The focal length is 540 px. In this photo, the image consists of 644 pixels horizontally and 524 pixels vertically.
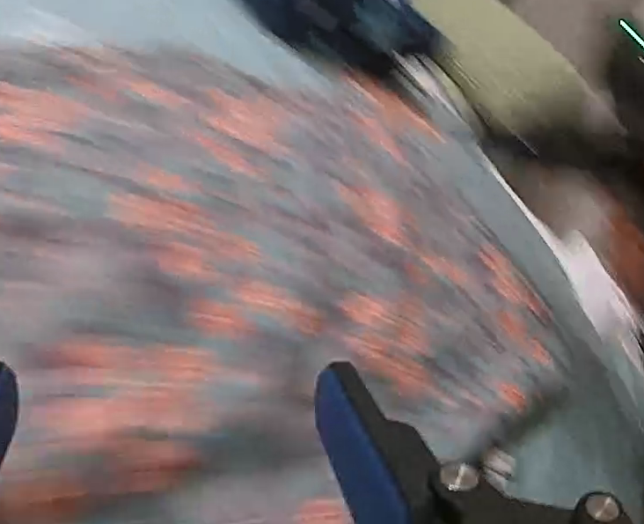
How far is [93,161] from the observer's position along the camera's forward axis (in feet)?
0.76

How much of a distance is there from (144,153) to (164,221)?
0.05 meters

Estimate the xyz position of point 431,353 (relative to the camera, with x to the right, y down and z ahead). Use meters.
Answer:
(0.060, 0.048, 0.283)

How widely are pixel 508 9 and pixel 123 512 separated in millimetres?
1438

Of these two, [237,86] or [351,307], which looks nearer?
[351,307]

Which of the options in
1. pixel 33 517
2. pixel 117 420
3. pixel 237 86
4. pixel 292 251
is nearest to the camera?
pixel 33 517

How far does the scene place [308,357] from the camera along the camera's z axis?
22.7 cm

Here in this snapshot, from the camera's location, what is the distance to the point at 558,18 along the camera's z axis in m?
1.24

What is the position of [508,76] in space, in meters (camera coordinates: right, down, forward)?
(0.463, -0.418, 1.176)

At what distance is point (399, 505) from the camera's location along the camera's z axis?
0.08 metres

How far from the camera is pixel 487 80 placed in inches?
47.09

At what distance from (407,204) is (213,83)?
0.16 m

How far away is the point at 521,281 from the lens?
0.42 m

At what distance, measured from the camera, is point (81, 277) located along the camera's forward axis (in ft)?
0.60

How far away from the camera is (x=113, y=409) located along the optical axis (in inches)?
6.18

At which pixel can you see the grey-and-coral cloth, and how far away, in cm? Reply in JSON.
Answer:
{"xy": [47, 280], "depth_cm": 17.5}

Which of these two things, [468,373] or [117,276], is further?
[468,373]

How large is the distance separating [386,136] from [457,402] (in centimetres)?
25.0
